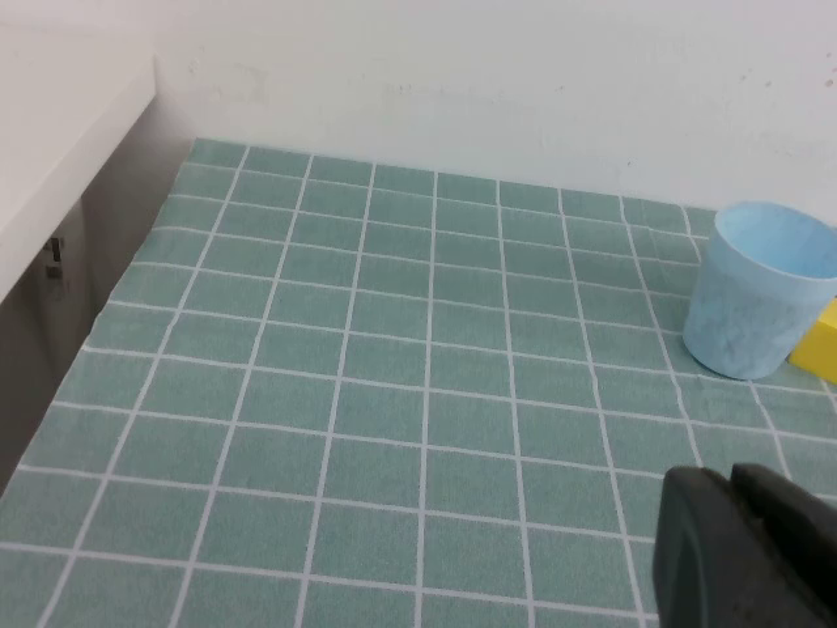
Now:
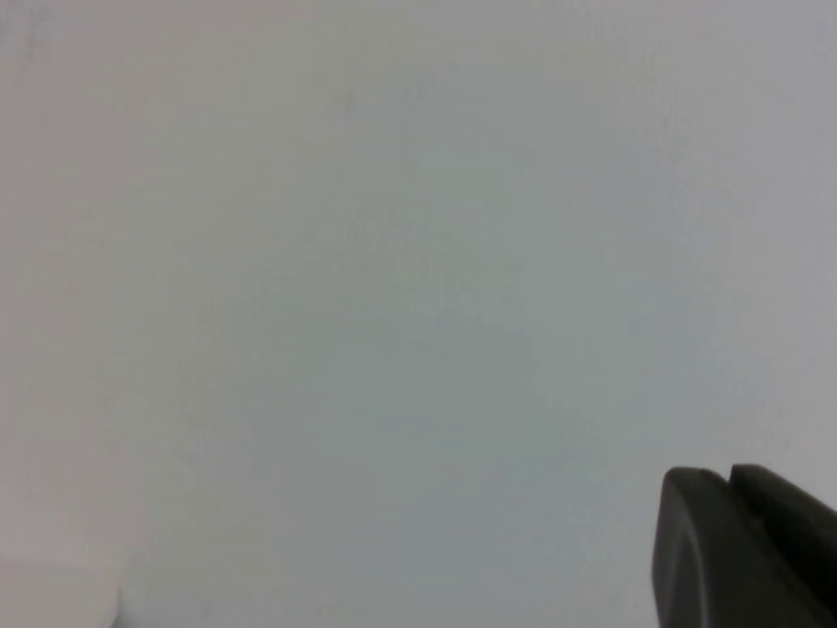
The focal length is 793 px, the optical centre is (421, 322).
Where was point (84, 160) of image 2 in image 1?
out of view
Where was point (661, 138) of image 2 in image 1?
out of view
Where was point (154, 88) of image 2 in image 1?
out of view
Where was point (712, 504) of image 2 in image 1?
on the gripper
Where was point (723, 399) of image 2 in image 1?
out of view
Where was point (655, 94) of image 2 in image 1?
out of view
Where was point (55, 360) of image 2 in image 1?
out of view
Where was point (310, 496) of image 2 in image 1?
out of view
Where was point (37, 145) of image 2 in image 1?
out of view
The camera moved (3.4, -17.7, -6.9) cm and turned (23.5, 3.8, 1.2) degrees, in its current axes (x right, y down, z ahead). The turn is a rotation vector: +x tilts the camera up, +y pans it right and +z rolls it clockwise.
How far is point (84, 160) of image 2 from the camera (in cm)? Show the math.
Same point in image 1: out of view, so can't triangulate
Estimated depth ~ 59.2 cm
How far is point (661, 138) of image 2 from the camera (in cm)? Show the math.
Same point in image 1: out of view, so can't triangulate
Estimated depth ~ 59.8 cm
